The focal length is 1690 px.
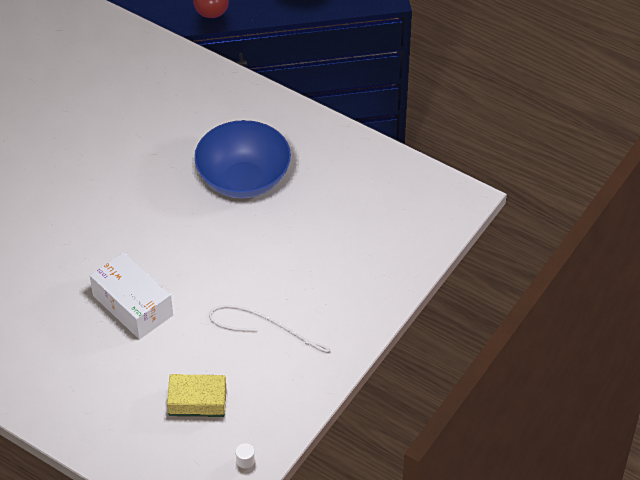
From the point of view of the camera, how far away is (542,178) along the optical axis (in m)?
4.142

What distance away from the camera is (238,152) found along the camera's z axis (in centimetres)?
305.9

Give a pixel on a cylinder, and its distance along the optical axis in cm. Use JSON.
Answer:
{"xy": [245, 455], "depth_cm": 263.7}

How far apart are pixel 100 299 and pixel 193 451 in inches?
13.29

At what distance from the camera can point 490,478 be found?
2.346 metres

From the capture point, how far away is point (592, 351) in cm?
256.9

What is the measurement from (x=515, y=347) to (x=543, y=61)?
2369 mm

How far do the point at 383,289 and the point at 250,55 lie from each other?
1.032 m

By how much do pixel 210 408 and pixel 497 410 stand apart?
0.644m

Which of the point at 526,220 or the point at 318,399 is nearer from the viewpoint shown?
the point at 318,399

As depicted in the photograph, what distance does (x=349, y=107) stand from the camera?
3.925 metres

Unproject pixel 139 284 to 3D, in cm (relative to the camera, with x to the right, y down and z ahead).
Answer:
(-30.0, 7.4, 281.1)

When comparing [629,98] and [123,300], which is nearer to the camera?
[123,300]

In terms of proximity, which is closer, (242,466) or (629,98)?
(242,466)

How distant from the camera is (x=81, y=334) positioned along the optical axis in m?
2.818

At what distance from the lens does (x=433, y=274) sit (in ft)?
9.502

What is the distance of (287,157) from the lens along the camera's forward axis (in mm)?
3000

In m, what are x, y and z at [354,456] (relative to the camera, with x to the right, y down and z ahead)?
(0.074, 0.467, 3.644)
